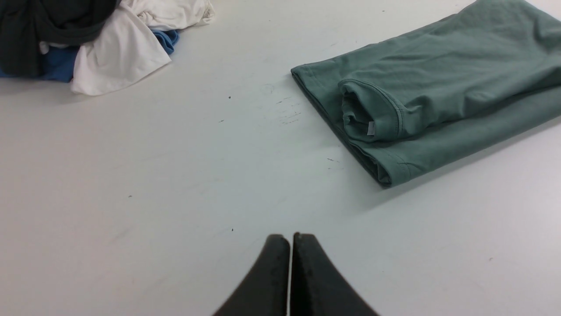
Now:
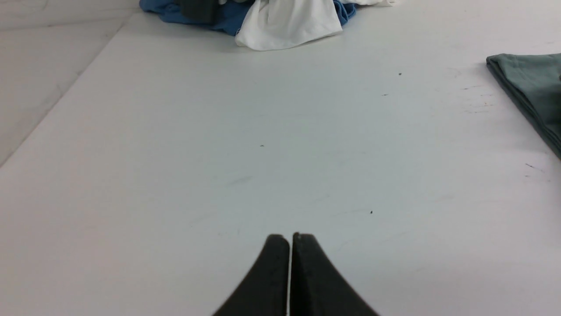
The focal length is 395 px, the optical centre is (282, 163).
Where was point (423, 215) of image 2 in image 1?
[266, 221]
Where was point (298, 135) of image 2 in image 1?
[158, 178]
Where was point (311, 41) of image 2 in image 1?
[146, 76]
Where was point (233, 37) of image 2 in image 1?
[68, 84]
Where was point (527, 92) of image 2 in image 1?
[320, 99]
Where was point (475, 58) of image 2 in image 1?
[283, 70]
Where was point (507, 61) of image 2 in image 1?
[304, 72]
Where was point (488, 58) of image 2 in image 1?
[291, 70]
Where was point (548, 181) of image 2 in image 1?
[341, 169]
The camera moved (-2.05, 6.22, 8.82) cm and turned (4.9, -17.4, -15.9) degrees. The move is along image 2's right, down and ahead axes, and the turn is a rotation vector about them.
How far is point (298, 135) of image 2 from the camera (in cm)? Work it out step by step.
Same point in image 1: (158, 178)
Lens distortion: small
Corrected for the turn = (158, 178) rotated by (-4.9, 17.4, 15.9) degrees = (276, 193)
Parallax in y = 193 − 135 = 58 px
Pixels from centre = 193 − 163 = 30 px
Depth = (focal length × move down − pixels from centre × move ahead) ÷ parallax = (395 × 6.22 − 30 × 8.82) ÷ 58 = (2456.9 − 264.6) ÷ 58 = 2192.3 ÷ 58 = 37.8 cm
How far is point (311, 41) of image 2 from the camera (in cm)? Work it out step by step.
Same point in image 1: (146, 76)
Lens distortion: small
Corrected for the turn = (146, 76) rotated by (-4.9, 17.4, 15.9) degrees = (293, 98)
Parallax in y = 98 − 41 = 57 px
Pixels from centre = 98 − 163 = -65 px
Depth = (focal length × move down − pixels from centre × move ahead) ÷ parallax = (395 × 6.22 − (-65) × 8.82) ÷ 57 = (2456.9 − (-573.3)) ÷ 57 = 3030.2 ÷ 57 = 53.2 cm
